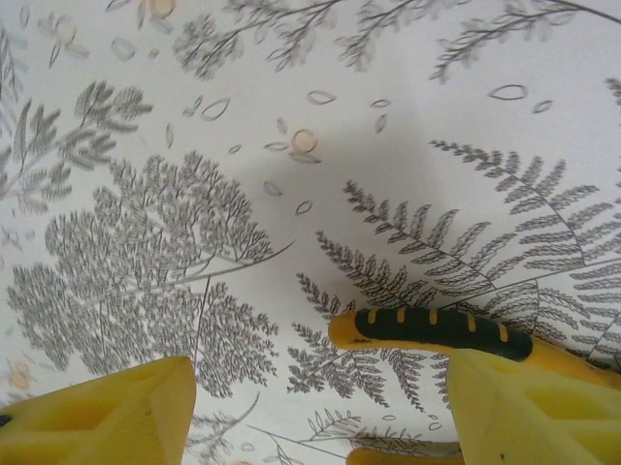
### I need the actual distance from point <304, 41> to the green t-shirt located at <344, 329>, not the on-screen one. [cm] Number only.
no green t-shirt in view

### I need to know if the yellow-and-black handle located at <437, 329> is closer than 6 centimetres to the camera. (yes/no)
no

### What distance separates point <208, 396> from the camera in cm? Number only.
17.0

